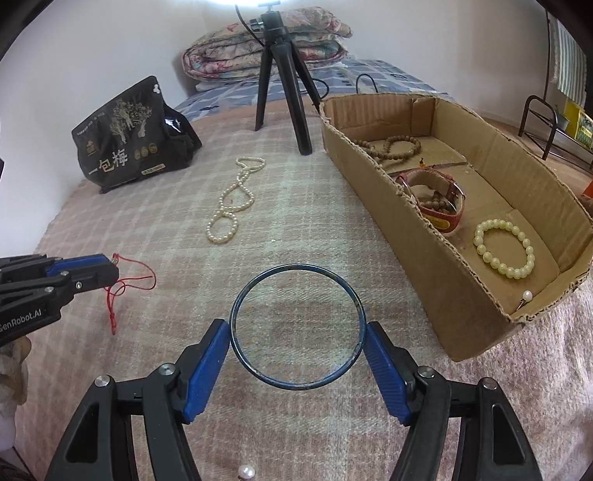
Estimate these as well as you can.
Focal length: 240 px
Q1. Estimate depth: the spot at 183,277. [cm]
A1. 17.3

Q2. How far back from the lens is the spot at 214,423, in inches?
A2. 3.9

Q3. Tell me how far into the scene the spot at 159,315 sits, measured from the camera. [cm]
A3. 15.2

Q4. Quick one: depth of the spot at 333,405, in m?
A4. 0.102

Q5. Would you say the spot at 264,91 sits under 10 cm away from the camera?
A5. no

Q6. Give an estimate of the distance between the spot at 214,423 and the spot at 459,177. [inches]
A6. 11.6

